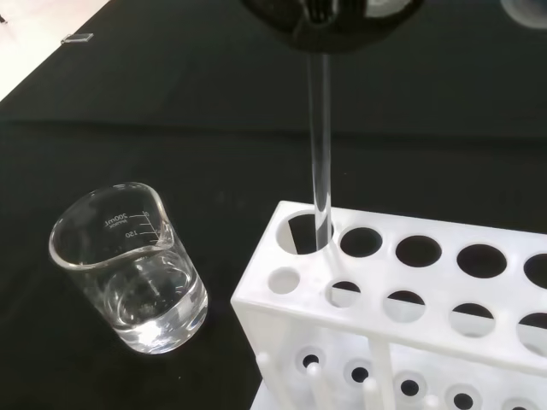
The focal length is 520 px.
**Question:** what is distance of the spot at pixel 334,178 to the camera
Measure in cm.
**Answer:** The spot at pixel 334,178 sits about 43.2 cm away.

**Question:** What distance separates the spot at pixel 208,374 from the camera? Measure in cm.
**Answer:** 33.2 cm from the camera.

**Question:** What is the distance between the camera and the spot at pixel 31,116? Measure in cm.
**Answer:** Estimated at 60.9 cm.

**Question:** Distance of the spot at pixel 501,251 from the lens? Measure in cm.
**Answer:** About 24.9 cm from the camera.

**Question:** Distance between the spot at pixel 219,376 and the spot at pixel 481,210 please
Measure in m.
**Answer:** About 0.217 m, straight-line.

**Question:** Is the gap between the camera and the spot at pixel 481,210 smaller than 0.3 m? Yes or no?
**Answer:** No.

